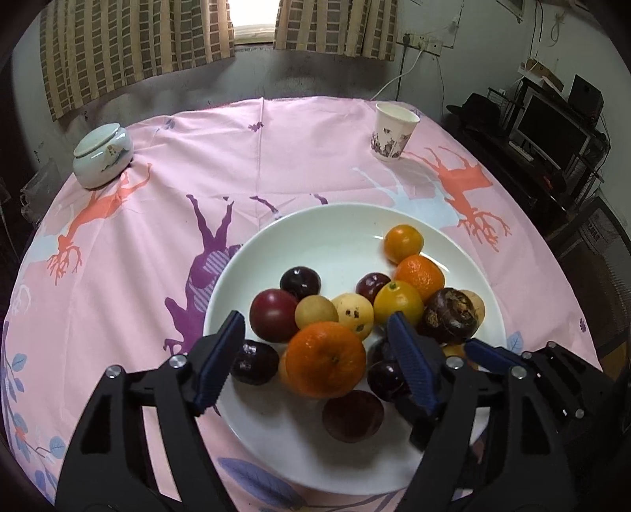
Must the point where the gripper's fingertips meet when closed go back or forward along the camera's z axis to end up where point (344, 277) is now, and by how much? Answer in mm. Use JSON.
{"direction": "forward", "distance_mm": 90}

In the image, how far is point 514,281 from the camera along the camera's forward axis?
0.229m

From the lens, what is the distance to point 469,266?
21.0 centimetres

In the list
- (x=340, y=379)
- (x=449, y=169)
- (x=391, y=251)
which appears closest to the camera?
(x=340, y=379)

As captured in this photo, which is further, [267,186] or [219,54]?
[219,54]

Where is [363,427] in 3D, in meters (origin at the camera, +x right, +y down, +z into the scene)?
(0.030, 0.109, 0.117)

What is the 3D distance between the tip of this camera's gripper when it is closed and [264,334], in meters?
0.052

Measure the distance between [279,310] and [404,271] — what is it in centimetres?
10.5

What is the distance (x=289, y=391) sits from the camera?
15.7 cm

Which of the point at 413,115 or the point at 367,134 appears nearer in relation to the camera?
the point at 413,115

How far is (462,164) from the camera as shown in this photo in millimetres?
365

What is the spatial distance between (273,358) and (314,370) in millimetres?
50

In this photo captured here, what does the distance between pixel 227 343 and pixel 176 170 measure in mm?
330

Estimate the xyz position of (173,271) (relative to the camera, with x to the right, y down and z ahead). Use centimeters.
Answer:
(-14.4, 2.2, 21.6)

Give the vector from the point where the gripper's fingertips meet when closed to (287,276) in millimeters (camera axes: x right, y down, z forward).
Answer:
(-22, -14, 61)

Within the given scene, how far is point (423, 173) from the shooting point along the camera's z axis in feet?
1.123

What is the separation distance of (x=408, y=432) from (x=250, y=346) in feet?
0.457

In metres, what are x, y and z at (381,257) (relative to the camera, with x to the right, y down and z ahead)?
(0.066, 0.007, 0.236)

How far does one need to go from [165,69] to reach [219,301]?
0.842m

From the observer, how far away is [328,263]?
0.744 feet

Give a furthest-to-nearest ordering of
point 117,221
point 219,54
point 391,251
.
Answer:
point 219,54 → point 117,221 → point 391,251

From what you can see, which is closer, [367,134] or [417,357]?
[417,357]

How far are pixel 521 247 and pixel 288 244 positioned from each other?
1.075ft

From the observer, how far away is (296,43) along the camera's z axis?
0.632 m

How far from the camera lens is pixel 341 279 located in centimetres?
21.9

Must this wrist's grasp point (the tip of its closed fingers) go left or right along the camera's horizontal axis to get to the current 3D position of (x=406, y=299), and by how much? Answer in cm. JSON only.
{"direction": "right", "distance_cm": 6.4}

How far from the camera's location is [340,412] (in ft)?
0.406
